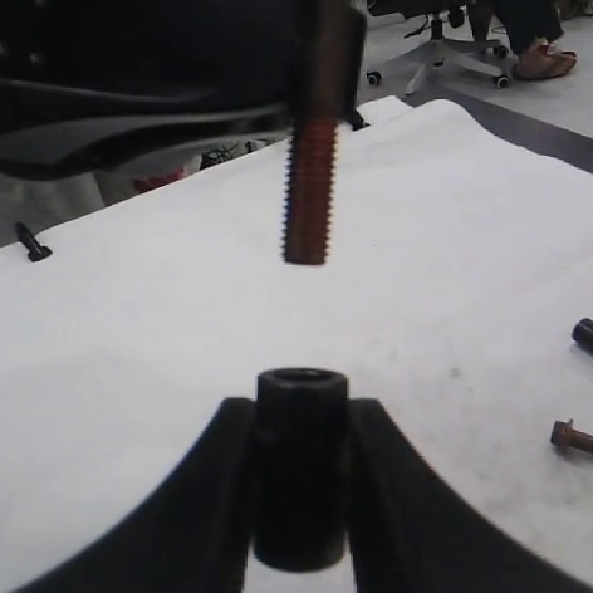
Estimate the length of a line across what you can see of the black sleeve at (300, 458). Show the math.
Actual size ≈ 3.5 cm
Edge pixels: (299, 572), (302, 368)
Size in the image = sqrt((302 - 299)^2 + (572 - 368)^2) = 204 px
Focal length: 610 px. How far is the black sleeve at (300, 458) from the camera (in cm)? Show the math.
Distance from the camera = focal length * actual size / size in the image = 610 * 3.5 / 204 = 10.5 cm
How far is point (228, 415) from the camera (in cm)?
10.7
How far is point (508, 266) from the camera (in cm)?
50.4
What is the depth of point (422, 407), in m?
0.404
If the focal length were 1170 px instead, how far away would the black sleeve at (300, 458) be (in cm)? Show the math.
Distance from the camera = focal length * actual size / size in the image = 1170 * 3.5 / 204 = 20.1 cm
